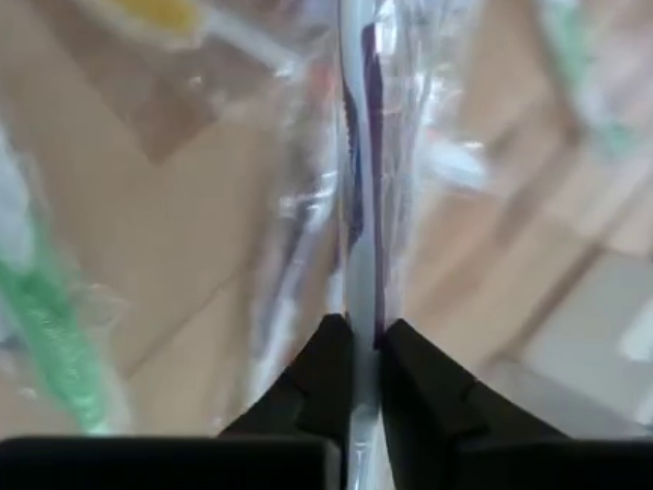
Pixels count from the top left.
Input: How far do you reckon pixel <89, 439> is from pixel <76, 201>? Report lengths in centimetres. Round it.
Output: 8 centimetres
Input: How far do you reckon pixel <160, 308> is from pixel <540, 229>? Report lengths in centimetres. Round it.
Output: 23 centimetres
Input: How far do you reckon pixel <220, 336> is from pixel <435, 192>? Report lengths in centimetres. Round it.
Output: 10 centimetres
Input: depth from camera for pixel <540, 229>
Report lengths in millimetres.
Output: 285 millimetres
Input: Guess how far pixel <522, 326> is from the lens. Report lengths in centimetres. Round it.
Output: 34 centimetres
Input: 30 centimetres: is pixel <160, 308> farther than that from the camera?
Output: nope
